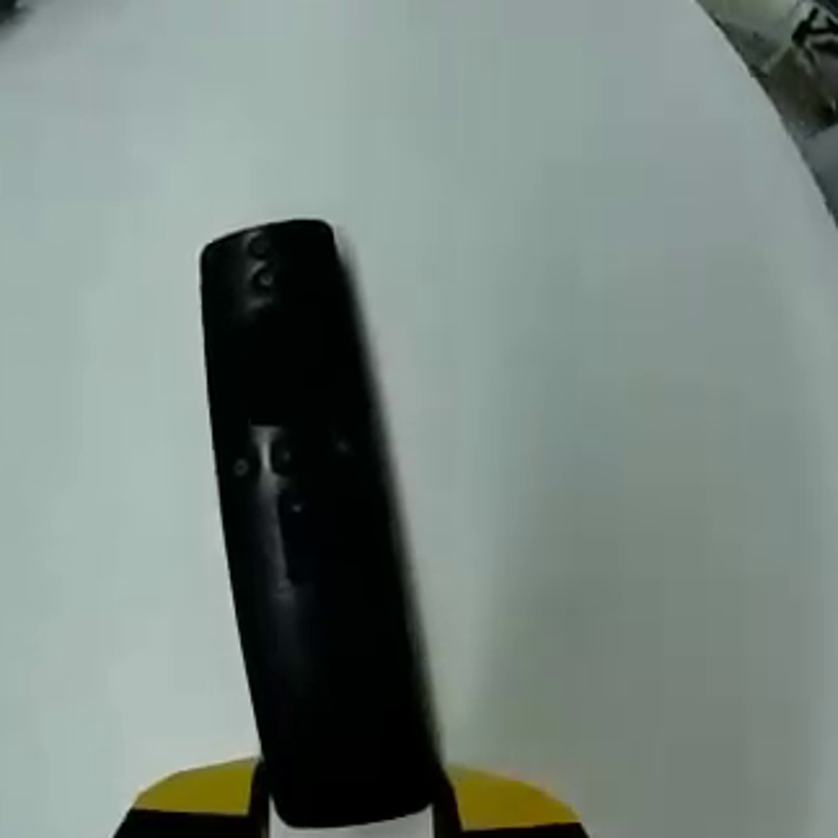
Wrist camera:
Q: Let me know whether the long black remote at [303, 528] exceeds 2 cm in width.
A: yes
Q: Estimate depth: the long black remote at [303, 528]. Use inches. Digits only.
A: 4.5
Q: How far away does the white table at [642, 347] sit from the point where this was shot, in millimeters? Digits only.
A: 139
